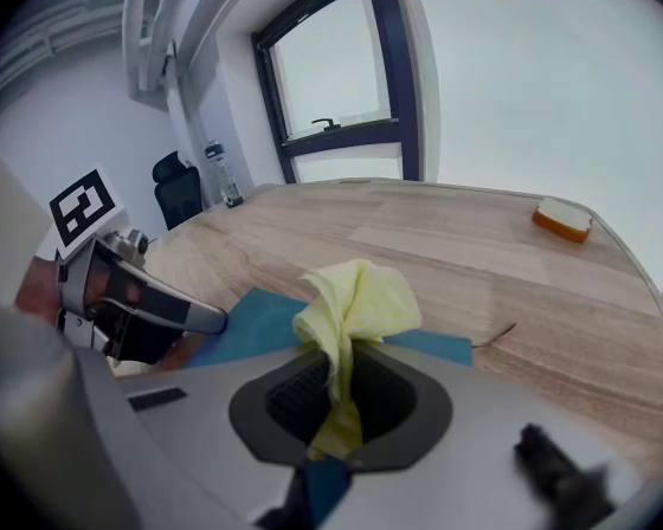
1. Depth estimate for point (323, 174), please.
~108.4 cm.
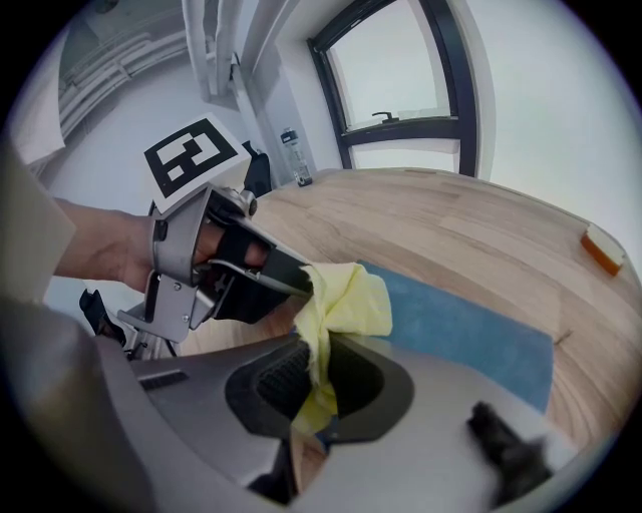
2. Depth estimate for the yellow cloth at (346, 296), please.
~10.8 cm.
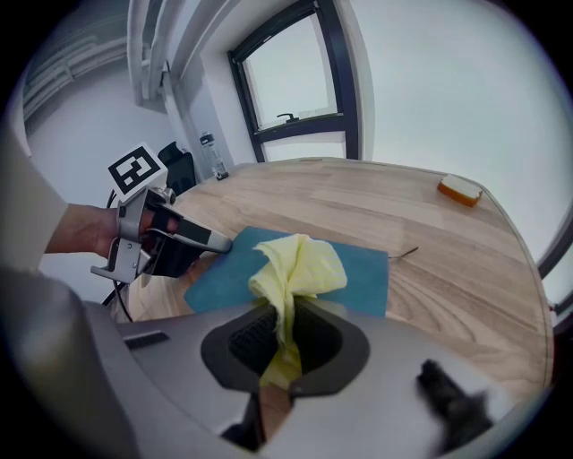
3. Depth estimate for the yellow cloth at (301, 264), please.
~10.7 cm.
